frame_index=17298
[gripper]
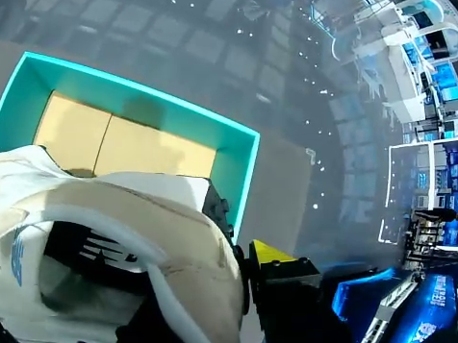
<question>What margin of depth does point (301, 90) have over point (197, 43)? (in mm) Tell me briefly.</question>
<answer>Looks like 143 mm.</answer>
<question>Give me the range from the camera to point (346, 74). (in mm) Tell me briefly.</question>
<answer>It's roughly 693 mm from the lens.</answer>
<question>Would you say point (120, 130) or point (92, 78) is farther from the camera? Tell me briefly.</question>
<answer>Point (120, 130) is more distant.</answer>
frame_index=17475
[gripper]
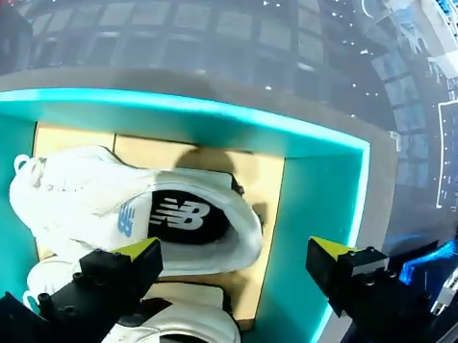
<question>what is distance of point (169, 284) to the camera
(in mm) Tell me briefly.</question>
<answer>Depth: 223 mm.</answer>
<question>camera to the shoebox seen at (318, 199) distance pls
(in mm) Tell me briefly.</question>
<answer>I'd estimate 177 mm.</answer>
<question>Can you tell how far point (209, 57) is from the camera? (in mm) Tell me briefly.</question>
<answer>Roughly 240 mm.</answer>
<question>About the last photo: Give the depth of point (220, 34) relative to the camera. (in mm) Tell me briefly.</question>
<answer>Point (220, 34) sits about 241 mm away.</answer>
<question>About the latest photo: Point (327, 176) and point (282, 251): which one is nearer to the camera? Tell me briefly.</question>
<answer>Point (327, 176) is nearer the lens.</answer>
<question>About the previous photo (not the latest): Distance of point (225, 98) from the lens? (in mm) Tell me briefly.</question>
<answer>423 mm, roughly.</answer>
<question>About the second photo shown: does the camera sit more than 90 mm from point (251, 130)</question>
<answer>yep</answer>
